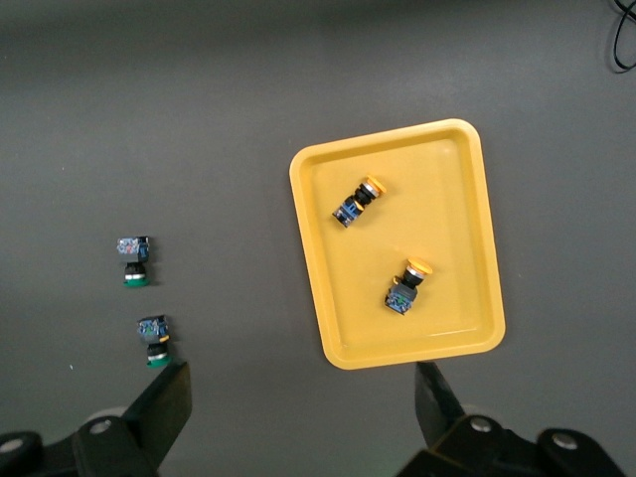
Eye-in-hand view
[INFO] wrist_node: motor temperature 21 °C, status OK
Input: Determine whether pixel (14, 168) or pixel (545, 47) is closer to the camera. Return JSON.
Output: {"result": "pixel (545, 47)"}
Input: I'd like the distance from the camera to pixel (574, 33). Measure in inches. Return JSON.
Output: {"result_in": 20.2}
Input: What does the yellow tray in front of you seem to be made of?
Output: Smooth plastic
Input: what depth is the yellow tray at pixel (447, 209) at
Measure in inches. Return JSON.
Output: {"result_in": 22.0}
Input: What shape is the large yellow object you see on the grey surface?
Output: Rectangle with rounded corners
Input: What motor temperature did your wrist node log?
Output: The logged motor temperature was 21 °C.
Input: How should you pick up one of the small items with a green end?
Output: Close your gripper gently around its sides and lift it straight up.
